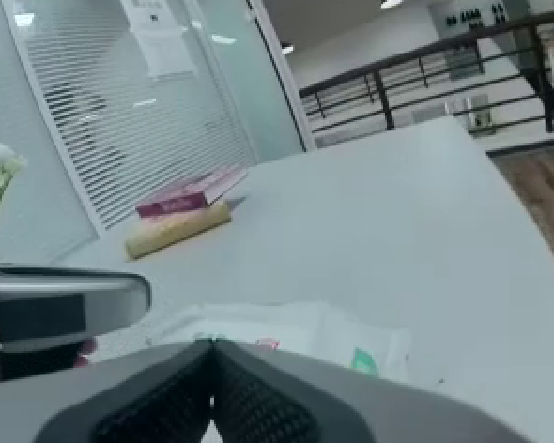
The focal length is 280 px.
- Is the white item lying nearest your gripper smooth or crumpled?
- It is lying crumpled on the table.
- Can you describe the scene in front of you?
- I'm looking along a white tabletop with a small stack of book-like items on it and a crumpled white item with coloured print close to my gripper. Behind the table is a glass partition with blinds and a sheet of paper stuck on it. Farther back there is a dark railing and a patch of wood-look floor.
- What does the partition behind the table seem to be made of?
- Glass, with blinds
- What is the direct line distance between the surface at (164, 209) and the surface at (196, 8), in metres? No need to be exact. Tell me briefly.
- Roughly 1.47 m in a straight line.
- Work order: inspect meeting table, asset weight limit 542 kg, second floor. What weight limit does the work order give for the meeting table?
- The work order gives a weight limit of 542 kg.
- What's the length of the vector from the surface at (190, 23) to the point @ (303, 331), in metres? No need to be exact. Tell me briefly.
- I'd say 1.73 m.
